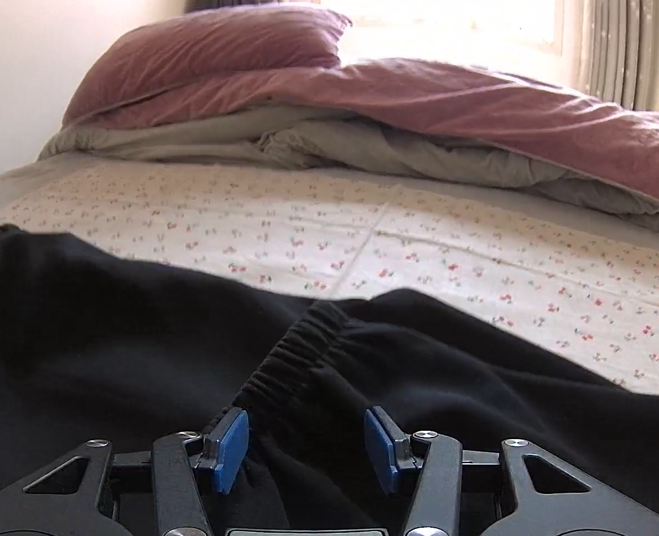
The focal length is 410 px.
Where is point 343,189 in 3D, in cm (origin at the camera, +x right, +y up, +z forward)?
(2.0, 11.1, 56.9)

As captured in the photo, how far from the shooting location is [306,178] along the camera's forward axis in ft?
1.999

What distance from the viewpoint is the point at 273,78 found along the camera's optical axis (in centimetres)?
66.0

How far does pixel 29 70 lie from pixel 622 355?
1874 millimetres

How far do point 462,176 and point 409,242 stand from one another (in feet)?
0.859

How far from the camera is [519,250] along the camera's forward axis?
0.429 meters

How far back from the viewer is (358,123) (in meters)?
0.647

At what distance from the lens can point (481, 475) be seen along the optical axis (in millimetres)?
82

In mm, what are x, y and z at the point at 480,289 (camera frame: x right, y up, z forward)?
(132, -17, 342)

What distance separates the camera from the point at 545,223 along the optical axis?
0.518 m

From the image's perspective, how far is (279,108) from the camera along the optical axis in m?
0.664

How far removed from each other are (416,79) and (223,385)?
2.016 ft

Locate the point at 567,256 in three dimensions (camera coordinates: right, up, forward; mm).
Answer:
(282, 21, 431)

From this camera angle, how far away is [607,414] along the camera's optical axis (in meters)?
0.162

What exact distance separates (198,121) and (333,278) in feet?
1.732

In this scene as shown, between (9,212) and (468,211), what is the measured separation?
692 millimetres

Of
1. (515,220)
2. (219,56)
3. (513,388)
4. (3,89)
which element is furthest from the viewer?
(3,89)

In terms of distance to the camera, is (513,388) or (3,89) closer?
(513,388)

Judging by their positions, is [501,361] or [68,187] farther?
[68,187]

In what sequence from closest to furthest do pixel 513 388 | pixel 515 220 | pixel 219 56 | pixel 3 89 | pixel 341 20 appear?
1. pixel 513 388
2. pixel 515 220
3. pixel 219 56
4. pixel 341 20
5. pixel 3 89

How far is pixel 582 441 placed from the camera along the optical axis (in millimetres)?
153

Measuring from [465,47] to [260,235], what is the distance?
2.252 m

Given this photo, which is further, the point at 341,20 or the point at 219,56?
the point at 341,20
